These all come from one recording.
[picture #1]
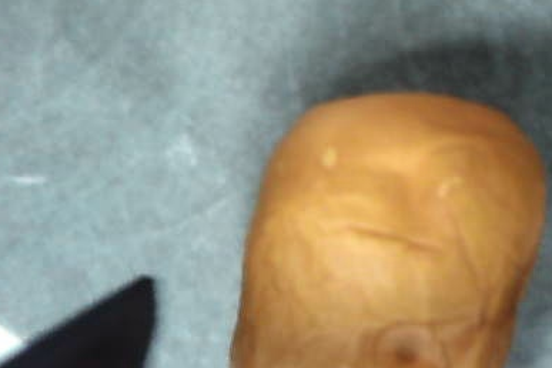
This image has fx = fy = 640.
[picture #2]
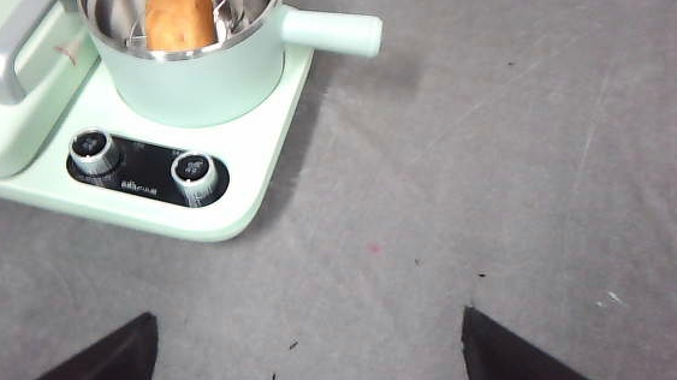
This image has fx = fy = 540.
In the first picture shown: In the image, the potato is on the right.
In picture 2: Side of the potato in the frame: left.
